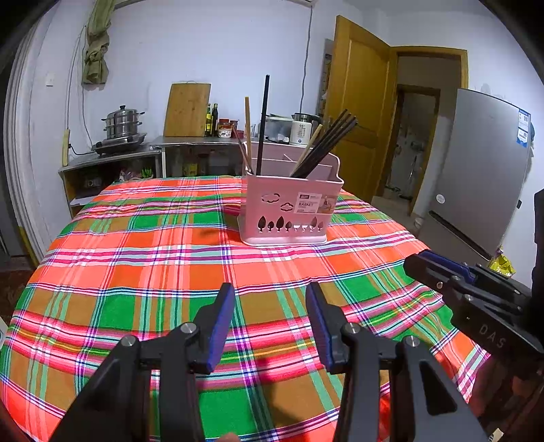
Input: how about pixel (274, 106), is it farther than 120 cm from the camera
True or false?
Output: True
Input: how about pixel (157, 238), is it farther than 20 cm from the camera
True or false?
Output: True
Input: how about pixel (329, 148), is it farther than 36 cm from the camera
True or false?
Output: False
Input: how about pixel (174, 153), is it farther than 270 cm from the camera
True or false?
Output: False
